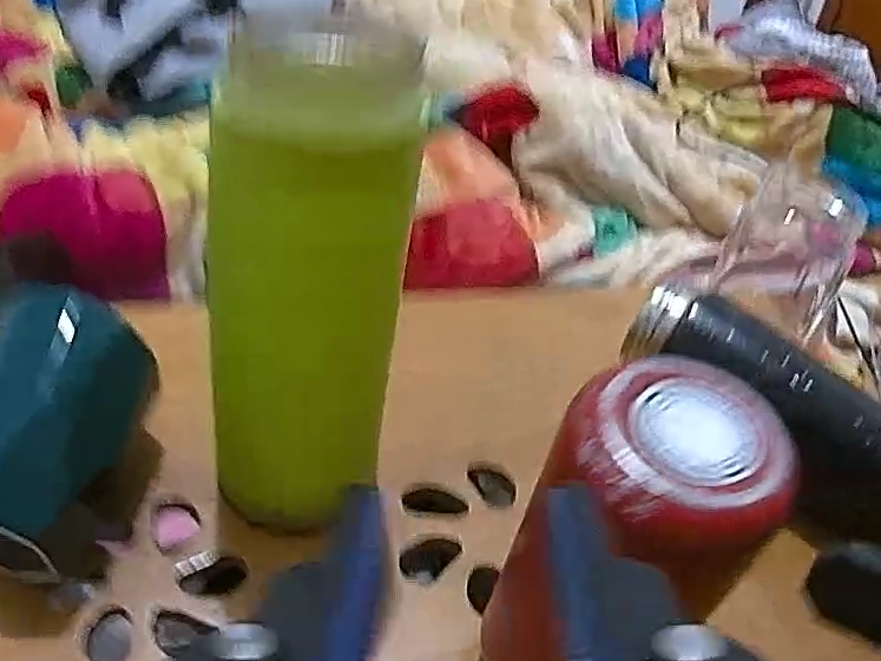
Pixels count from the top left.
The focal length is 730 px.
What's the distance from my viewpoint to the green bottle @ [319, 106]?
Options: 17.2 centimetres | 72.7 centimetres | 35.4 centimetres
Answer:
17.2 centimetres
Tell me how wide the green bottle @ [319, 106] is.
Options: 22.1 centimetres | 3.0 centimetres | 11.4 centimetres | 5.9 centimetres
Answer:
5.9 centimetres
